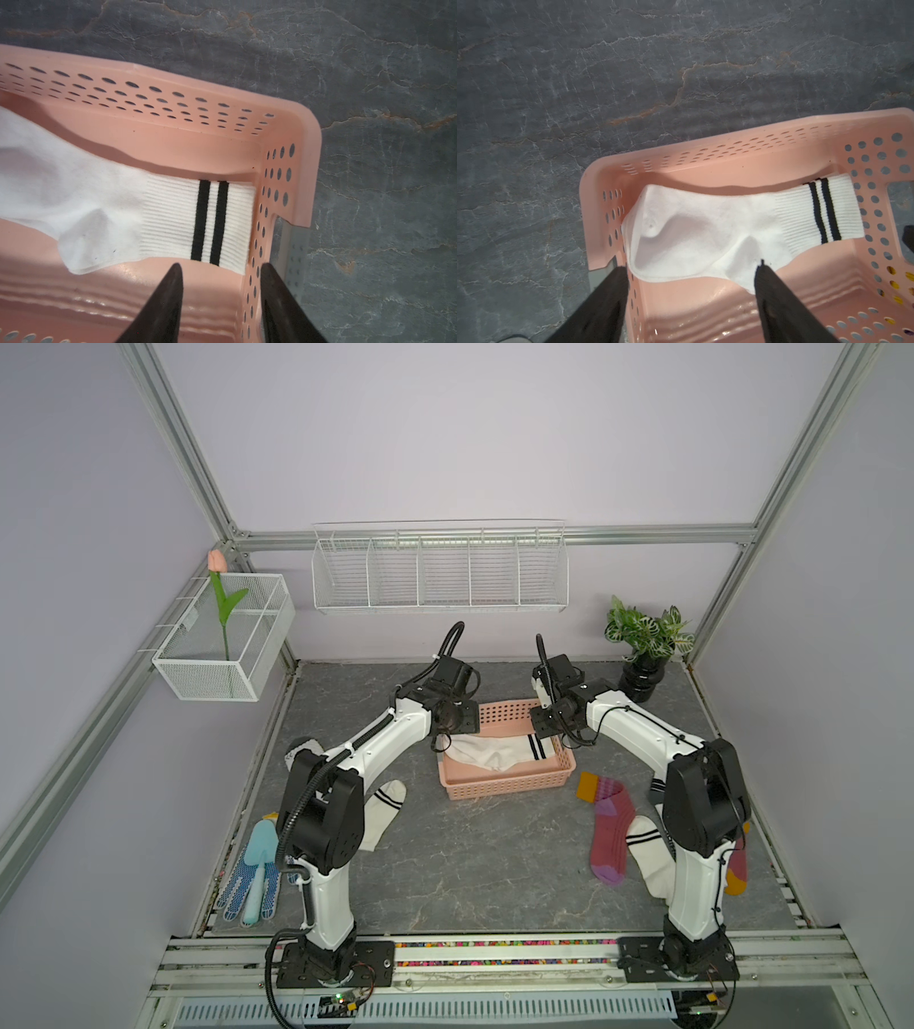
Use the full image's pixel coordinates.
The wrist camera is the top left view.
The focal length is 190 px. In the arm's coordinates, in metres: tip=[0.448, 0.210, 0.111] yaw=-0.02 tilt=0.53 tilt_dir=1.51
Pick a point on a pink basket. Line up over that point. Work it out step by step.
Pink basket: at (307, 165)
Going straight down, the gripper lands at: (218, 231)
Error right in the picture ≈ 0.048 m
Error up in the picture ≈ 0.052 m
Picture right, in the arm's axes = (cos(yaw), sin(yaw)) = (cos(-0.02), sin(-0.02)) = (1.000, -0.020)
Picture up, in the arm's axes = (-sin(yaw), cos(yaw)) = (0.020, 1.000)
Move = error right × picture right + error up × picture up = 0.048 × (1.000, -0.020) + 0.052 × (0.020, 1.000) = (0.049, 0.051) m
Goal = tip + move = (0.448, 0.210) + (0.049, 0.051) = (0.497, 0.261) m
Distance to move = √(0.049² + 0.051²) = 0.071 m
Lined up to begin with (within 0.02 m)? 0.071 ≥ 0.02, so no
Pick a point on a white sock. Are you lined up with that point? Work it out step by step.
White sock: at (63, 190)
Going straight down, the gripper lands at: (218, 231)
Error right in the picture ≈ -0.138 m
Error up in the picture ≈ 0.034 m
Picture right, in the arm's axes = (cos(yaw), sin(yaw)) = (cos(-0.02), sin(-0.02)) = (1.000, -0.020)
Picture up, in the arm's axes = (-sin(yaw), cos(yaw)) = (0.020, 1.000)
Move = error right × picture right + error up × picture up = -0.138 × (1.000, -0.020) + 0.034 × (0.020, 1.000) = (-0.137, 0.037) m
Goal = tip + move = (0.448, 0.210) + (-0.137, 0.037) = (0.311, 0.247) m
Distance to move = √((-0.137)² + 0.037²) = 0.142 m
Lined up (within 0.02 m)? 0.142 ≥ 0.02, so no
